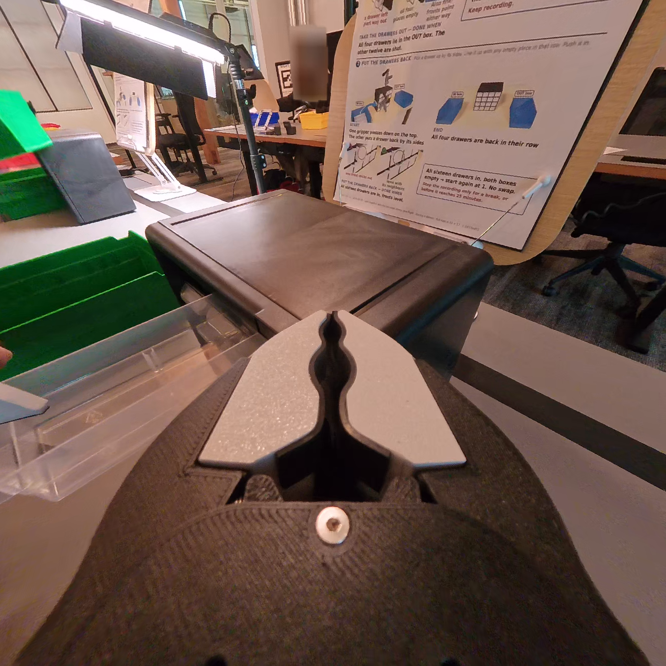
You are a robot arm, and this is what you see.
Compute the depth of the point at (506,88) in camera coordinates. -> Roughly 0.269 metres.
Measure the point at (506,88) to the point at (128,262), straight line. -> Roughly 0.655 metres.
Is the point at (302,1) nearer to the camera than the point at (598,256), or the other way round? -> The point at (598,256).
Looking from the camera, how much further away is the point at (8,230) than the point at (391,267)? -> Roughly 0.653 metres.
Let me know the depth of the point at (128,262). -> Roughly 0.562 metres.
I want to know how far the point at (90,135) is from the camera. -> Roughly 0.765 metres.
